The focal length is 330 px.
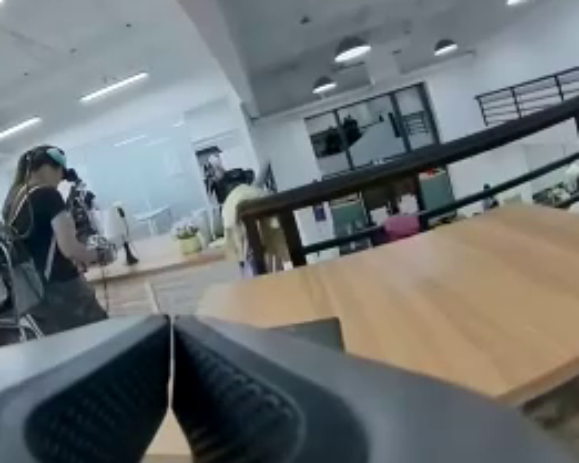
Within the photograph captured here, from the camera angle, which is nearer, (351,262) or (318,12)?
(351,262)

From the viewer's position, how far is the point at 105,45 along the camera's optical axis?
4.041 m

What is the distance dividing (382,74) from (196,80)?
12.077 ft

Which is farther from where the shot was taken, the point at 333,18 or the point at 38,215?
the point at 333,18

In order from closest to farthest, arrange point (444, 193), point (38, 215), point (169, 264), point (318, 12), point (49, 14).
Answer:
point (38, 215) → point (169, 264) → point (49, 14) → point (318, 12) → point (444, 193)

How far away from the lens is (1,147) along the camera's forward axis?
4.644 metres

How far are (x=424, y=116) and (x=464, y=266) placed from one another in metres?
6.837

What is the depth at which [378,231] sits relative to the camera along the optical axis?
133.0 centimetres

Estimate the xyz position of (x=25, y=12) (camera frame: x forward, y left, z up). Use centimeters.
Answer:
(245.0, 291.3, 248.6)

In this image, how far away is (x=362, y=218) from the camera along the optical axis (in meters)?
7.761

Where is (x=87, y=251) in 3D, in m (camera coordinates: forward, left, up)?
(1.327, 0.883, -0.125)

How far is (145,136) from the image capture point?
17.298 ft

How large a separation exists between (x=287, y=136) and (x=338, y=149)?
1.035 metres

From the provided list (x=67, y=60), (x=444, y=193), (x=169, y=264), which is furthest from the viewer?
(x=444, y=193)

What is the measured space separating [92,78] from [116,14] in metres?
1.856

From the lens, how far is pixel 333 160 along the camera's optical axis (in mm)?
6669

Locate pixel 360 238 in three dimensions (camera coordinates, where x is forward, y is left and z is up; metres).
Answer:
(1.354, -0.272, -0.028)

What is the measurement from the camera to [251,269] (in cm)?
138.2

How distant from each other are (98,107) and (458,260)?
6092 millimetres

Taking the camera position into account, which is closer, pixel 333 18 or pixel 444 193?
pixel 333 18

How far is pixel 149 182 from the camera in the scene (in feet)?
17.619

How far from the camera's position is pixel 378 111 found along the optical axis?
6.695 m

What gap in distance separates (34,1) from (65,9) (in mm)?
459
